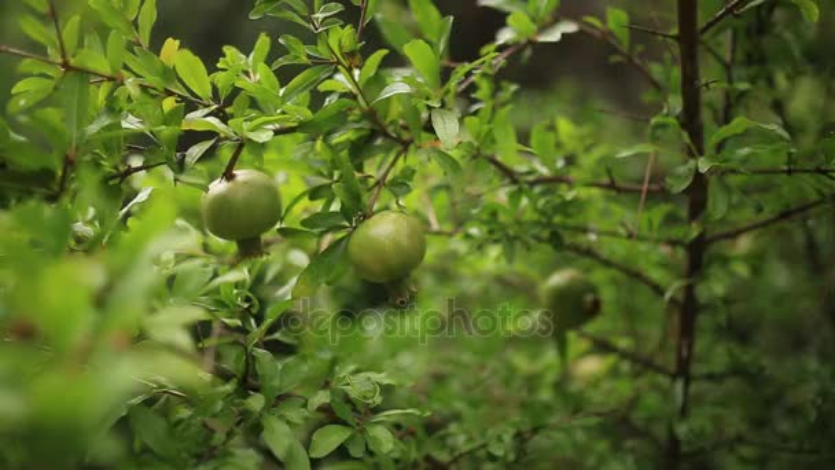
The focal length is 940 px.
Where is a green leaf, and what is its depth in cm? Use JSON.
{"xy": [742, 128], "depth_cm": 62.4}
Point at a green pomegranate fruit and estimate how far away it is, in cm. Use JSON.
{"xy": [389, 250], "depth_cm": 59.7}
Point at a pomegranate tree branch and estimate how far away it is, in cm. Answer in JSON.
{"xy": [572, 180], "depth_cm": 74.9}
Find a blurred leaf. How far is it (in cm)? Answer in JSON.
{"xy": [320, 270], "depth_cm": 61.2}
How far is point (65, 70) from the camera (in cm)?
55.1
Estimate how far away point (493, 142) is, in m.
0.687
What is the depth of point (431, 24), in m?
0.655
